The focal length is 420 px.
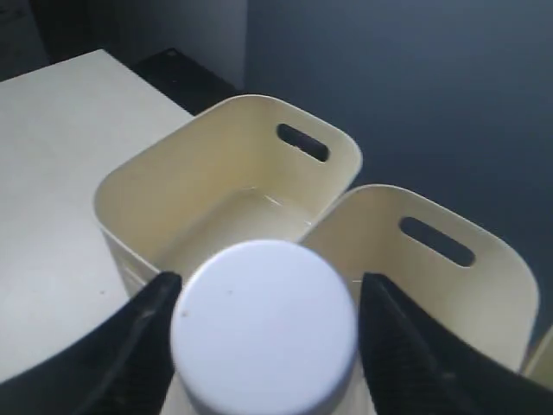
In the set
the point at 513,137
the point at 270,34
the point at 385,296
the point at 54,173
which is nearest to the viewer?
the point at 385,296

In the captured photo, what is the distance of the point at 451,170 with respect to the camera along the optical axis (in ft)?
2.506

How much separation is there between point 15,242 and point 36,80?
35.3cm

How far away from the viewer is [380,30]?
73.9cm

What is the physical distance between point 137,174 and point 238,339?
0.354m

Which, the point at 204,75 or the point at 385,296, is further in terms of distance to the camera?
the point at 204,75

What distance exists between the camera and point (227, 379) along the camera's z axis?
0.078m

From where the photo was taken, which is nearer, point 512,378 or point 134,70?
point 512,378

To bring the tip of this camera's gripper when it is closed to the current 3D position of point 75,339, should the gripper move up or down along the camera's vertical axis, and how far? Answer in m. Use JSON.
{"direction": "down", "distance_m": 0.117}

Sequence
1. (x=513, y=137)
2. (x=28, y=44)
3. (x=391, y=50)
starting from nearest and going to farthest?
1. (x=513, y=137)
2. (x=391, y=50)
3. (x=28, y=44)

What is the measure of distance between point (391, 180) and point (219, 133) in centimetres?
49.2

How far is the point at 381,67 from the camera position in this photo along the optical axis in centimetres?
77.2

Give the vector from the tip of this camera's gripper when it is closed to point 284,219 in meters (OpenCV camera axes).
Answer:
(0.013, 0.007, 0.433)

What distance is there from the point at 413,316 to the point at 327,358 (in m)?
0.023

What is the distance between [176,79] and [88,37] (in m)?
0.848

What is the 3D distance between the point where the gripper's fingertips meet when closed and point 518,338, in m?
0.276

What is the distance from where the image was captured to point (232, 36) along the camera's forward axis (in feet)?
3.470

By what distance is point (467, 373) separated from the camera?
7.2 cm

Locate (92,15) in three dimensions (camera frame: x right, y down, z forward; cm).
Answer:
(-69.8, -66.5, 164.0)

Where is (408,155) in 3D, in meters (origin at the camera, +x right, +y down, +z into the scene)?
(0.255, -0.066, 0.819)

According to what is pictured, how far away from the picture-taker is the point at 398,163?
843 millimetres

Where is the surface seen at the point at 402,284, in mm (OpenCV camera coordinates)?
(139, 104, 466)

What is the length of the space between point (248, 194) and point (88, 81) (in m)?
0.383

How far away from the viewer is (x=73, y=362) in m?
0.073

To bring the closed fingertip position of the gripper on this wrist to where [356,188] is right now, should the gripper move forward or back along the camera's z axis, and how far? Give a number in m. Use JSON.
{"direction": "forward", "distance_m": 0.277}

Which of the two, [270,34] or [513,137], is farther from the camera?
[270,34]

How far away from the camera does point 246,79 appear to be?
1.092 meters
